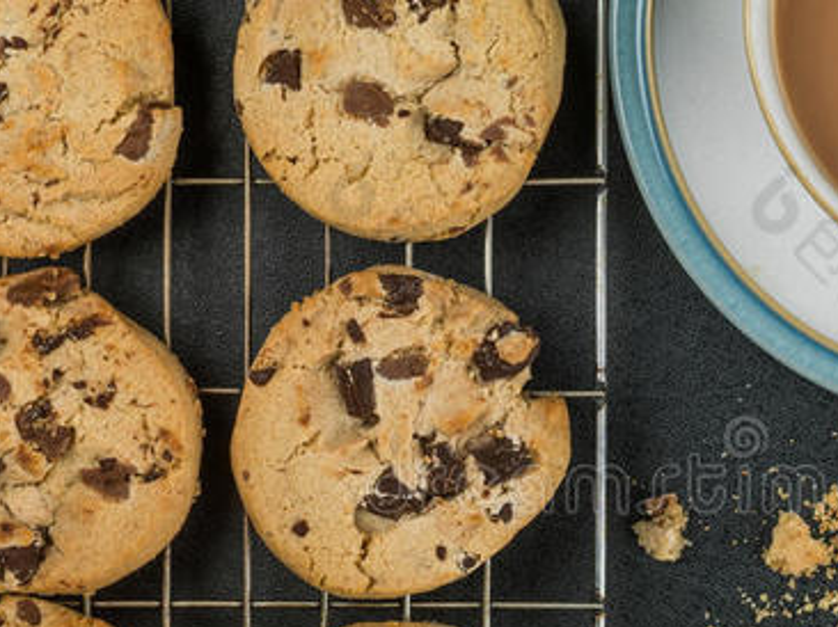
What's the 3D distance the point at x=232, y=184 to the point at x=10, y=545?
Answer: 8 cm.
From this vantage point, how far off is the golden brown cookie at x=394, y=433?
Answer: 36 cm.
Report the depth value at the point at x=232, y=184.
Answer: 39 cm.
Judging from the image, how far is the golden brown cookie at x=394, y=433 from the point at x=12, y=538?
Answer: 8 cm.
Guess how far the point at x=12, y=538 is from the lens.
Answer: 37 cm.
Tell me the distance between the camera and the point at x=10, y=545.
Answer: 37 cm.
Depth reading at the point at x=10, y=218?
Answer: 37 cm.
